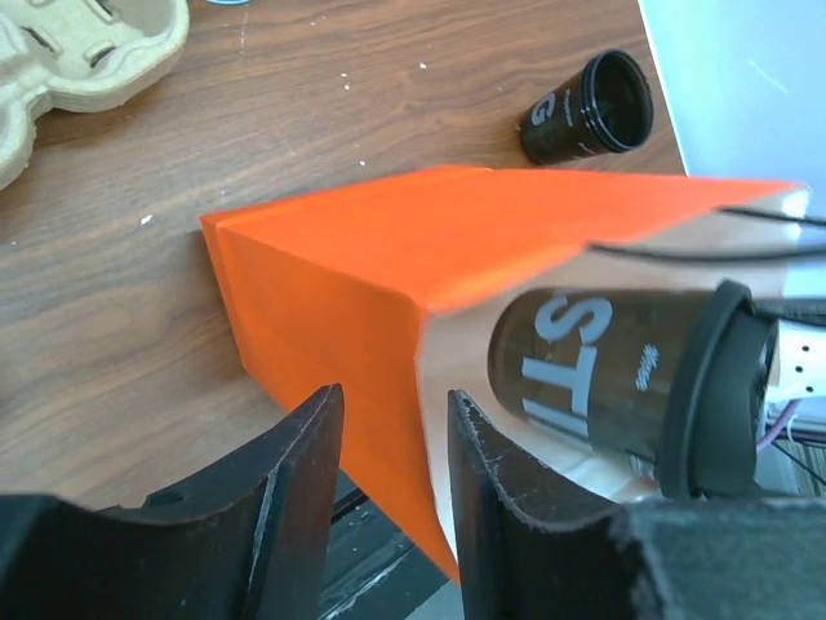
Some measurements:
Question: which direction in depth does the orange paper bag near [345, 278] travel to get to the black coffee cup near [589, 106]: farther from the camera or closer to it?
Answer: farther

Question: Which side of the image would the black coffee cup move toward on its way to the orange paper bag near [345, 278], the left or the right?
Answer: left

Question: In image coordinates, must the orange paper bag near [345, 278] move up or down to reach the black coffee cup?
Answer: up

